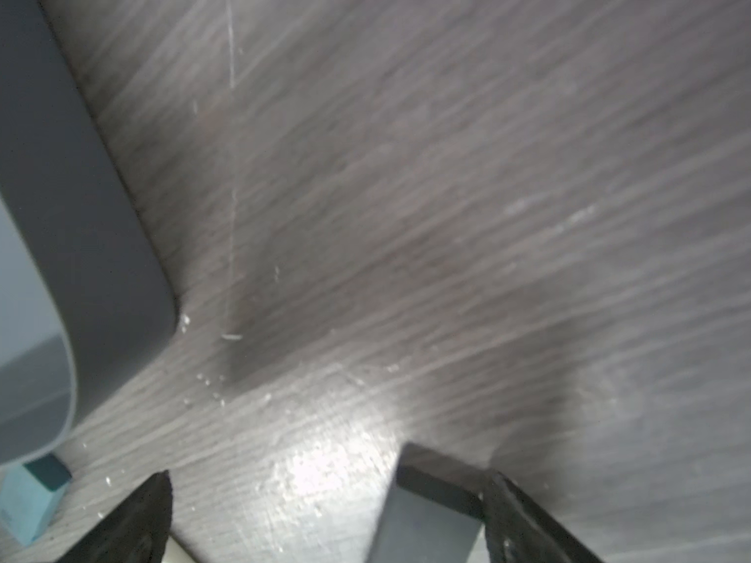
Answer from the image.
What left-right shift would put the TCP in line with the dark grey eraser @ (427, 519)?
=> 0.027 m right.
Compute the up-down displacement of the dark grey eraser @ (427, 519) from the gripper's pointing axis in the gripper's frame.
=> 0.012 m down.
